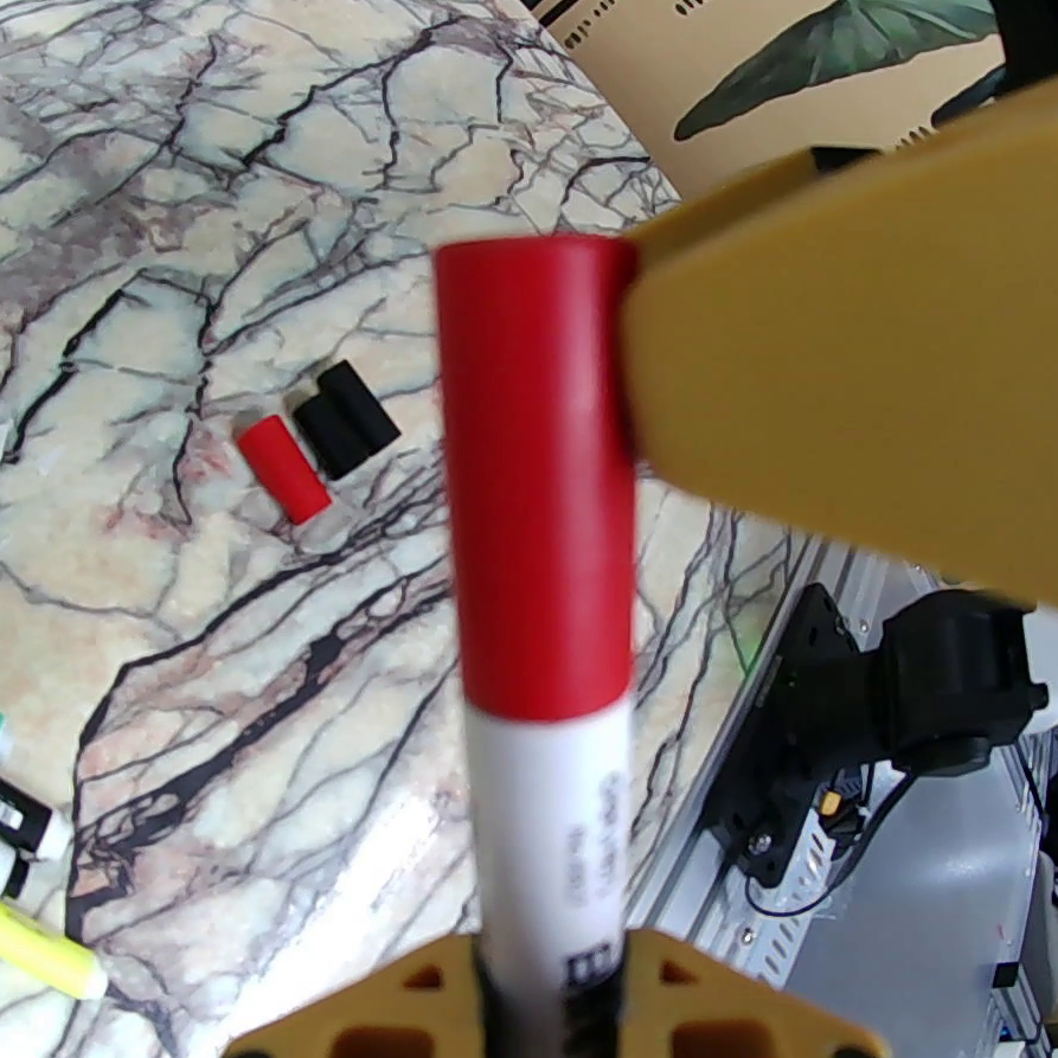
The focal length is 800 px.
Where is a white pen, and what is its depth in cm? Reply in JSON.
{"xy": [536, 430], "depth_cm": 5.5}
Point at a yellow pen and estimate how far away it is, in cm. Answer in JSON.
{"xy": [72, 969], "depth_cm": 16.3}
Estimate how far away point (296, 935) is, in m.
0.225
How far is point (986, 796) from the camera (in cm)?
65.3
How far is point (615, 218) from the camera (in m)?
0.465
